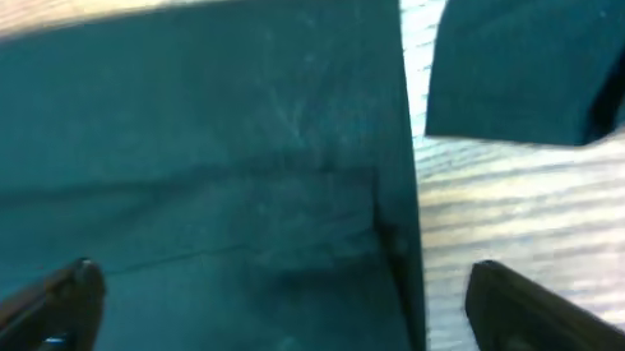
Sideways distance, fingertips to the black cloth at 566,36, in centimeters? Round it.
12 cm right

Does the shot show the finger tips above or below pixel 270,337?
Above

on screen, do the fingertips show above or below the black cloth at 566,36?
Below

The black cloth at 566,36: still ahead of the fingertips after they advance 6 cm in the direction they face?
Yes

